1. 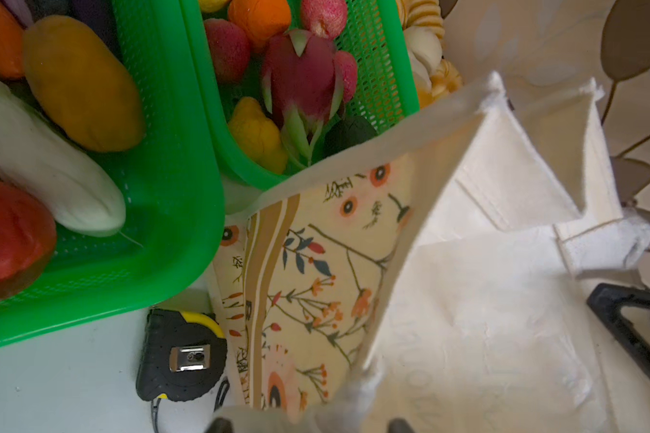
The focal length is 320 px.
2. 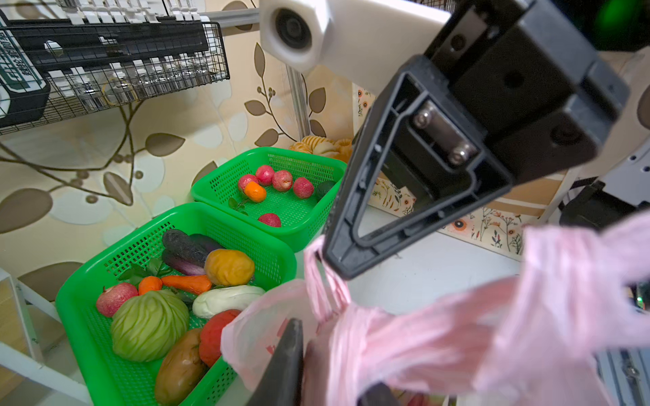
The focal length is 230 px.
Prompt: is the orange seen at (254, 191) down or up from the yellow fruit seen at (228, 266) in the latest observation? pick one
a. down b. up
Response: b.

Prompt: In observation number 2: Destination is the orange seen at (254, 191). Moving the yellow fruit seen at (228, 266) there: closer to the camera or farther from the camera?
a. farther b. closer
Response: a.

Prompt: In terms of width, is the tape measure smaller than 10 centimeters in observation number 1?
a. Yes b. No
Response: a.

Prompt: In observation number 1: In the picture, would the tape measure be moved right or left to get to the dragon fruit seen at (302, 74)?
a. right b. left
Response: a.

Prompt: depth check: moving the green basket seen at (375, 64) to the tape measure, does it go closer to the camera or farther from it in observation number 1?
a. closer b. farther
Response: a.

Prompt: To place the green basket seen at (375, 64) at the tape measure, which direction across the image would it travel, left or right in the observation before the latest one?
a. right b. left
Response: b.

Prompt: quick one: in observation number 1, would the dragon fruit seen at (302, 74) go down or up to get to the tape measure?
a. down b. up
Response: a.

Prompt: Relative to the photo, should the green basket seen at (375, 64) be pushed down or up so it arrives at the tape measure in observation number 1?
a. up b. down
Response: b.

